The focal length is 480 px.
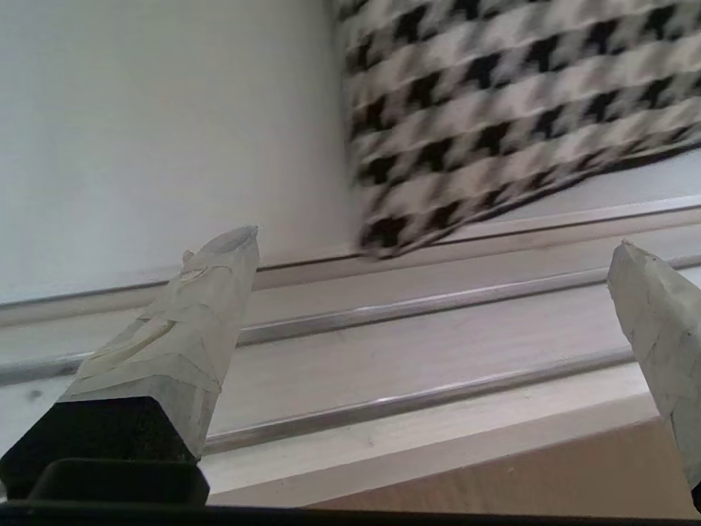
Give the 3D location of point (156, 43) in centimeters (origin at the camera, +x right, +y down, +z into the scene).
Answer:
(-8.1, -9.3, 20.8)

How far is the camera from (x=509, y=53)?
0.149 m

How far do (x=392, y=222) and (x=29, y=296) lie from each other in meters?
0.155

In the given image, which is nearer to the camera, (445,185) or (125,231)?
(445,185)

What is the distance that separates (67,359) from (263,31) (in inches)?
6.24

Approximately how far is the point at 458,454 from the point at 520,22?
0.174 m

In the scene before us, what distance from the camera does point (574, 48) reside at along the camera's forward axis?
0.483 feet

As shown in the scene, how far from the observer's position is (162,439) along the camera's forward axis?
0.255ft

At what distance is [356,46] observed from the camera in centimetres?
17.1

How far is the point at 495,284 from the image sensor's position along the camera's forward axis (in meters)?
0.220

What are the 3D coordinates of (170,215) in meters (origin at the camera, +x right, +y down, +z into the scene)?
(-0.077, -0.021, 0.212)

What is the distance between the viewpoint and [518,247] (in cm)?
22.8

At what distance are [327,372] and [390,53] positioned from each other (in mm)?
128

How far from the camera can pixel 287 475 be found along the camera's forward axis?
19.6 centimetres

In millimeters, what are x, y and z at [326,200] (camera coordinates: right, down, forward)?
(-10, -28, 217)

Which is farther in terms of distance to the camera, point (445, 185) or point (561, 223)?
point (561, 223)

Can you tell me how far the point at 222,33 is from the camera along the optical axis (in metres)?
0.208

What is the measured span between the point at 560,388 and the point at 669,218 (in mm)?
114

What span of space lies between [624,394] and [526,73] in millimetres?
158

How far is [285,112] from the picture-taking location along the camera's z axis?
0.715 feet
